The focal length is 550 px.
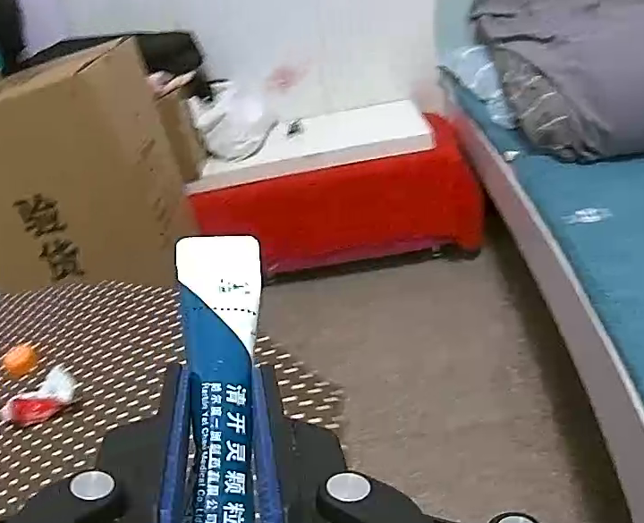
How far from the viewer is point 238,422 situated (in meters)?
0.11

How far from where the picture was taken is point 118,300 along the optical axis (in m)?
0.47

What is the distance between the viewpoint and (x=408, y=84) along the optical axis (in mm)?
1654

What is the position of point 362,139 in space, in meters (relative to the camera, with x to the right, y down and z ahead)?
(0.115, -0.329, 1.472)

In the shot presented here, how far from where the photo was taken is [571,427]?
1.05 m

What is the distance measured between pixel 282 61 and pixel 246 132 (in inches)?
11.56

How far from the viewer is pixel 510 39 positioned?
1215mm

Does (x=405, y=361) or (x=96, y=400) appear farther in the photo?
(x=405, y=361)

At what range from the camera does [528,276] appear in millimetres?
1481

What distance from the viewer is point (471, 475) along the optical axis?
3.333 ft

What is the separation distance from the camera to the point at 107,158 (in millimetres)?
1019

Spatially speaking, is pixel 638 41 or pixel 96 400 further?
pixel 638 41

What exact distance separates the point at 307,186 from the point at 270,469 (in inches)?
54.33

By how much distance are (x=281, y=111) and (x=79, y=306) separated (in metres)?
1.33

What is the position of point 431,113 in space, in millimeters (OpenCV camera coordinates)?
(356, -458, 1681)

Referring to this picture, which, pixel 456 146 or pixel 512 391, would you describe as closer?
pixel 512 391

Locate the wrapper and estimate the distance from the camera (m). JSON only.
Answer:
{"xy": [38, 398], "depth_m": 0.354}

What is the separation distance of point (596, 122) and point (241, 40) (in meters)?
1.05
